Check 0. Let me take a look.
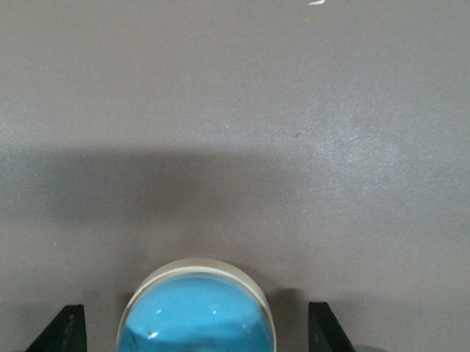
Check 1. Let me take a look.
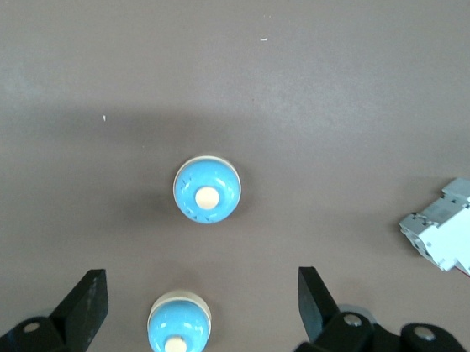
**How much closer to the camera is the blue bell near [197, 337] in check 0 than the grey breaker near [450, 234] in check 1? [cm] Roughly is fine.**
16

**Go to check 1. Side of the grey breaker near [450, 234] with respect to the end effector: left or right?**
right

